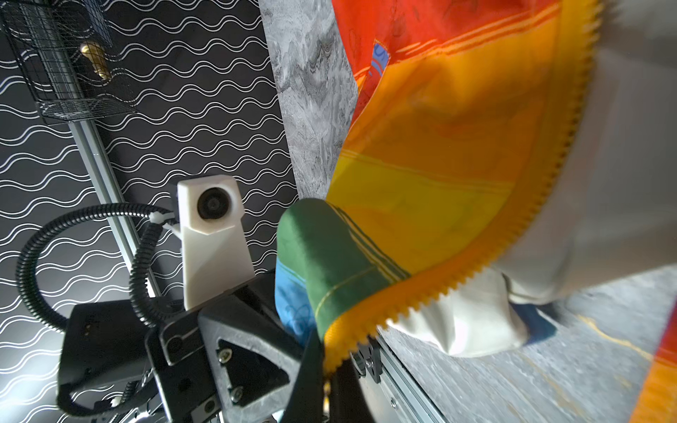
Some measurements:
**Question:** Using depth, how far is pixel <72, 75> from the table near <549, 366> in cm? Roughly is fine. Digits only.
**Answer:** 75

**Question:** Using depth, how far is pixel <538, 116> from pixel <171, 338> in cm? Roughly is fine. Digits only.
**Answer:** 19

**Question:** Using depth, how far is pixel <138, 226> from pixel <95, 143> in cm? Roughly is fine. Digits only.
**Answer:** 18

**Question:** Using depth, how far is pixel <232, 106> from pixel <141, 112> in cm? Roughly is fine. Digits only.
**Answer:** 18

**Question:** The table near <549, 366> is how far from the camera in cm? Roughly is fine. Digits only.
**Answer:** 12

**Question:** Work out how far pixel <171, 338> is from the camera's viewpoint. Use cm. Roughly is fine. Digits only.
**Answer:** 13

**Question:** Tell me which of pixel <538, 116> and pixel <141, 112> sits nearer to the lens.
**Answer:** pixel <538, 116>

